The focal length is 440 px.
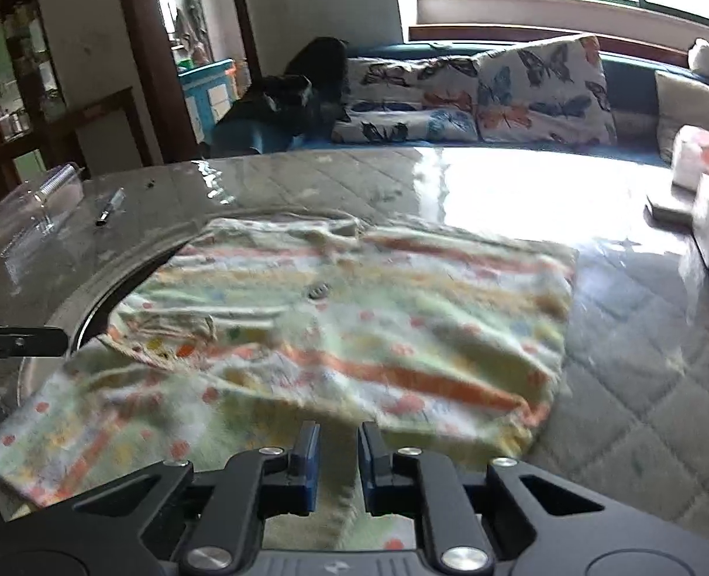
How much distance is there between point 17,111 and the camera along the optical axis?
3.46 metres

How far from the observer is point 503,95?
1608mm

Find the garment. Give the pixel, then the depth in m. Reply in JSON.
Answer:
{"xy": [336, 330], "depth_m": 0.265}

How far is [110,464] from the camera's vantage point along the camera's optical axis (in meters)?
0.17

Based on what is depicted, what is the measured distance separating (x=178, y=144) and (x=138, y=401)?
9.210ft

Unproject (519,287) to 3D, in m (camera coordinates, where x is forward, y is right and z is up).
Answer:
(0.273, 0.109, 0.002)

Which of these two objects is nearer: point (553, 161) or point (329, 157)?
point (553, 161)

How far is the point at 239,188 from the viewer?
512 millimetres

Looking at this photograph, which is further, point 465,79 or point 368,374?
point 465,79

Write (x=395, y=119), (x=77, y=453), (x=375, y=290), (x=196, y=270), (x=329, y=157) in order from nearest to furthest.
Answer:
(x=77, y=453) → (x=375, y=290) → (x=196, y=270) → (x=329, y=157) → (x=395, y=119)

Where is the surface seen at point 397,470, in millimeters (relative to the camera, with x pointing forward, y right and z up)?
(98, 11, -44)

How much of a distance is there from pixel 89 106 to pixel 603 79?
9.175 ft

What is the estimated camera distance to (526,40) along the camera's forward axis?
187.7 centimetres

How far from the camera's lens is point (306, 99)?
1502 millimetres

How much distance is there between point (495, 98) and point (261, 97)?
93.4cm

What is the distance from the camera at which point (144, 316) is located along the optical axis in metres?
0.30

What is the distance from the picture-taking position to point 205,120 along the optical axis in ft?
10.62

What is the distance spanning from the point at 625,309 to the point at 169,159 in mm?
2906
